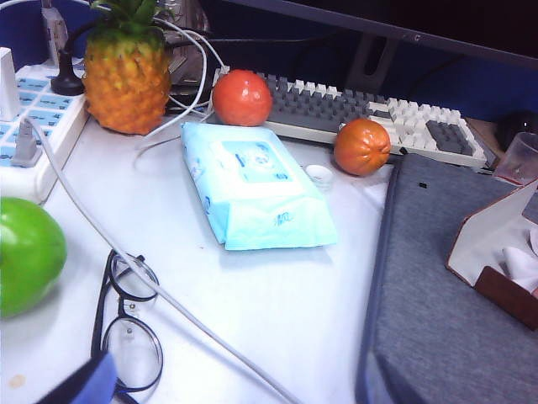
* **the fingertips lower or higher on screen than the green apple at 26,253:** lower
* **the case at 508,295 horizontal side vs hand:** right
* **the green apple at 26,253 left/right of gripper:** left
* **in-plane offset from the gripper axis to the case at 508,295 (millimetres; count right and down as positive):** [212, 156]
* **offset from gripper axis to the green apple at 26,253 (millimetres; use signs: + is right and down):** [-149, 65]
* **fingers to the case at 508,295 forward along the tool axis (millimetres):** 194
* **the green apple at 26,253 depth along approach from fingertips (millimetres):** 129
